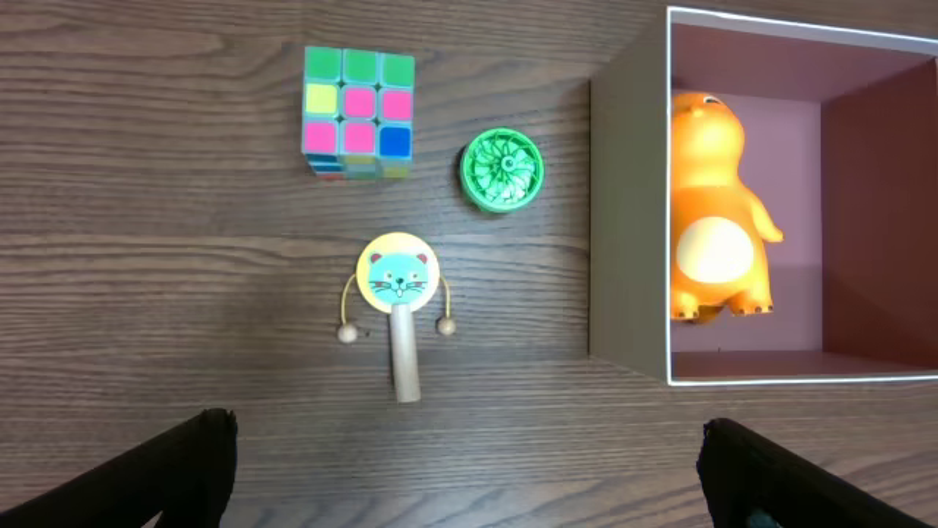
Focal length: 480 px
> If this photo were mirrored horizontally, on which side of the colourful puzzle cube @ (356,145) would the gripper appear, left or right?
left
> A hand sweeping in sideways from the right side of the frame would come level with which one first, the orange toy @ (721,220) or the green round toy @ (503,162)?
the orange toy
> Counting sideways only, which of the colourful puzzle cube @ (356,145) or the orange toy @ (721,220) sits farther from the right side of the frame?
the colourful puzzle cube
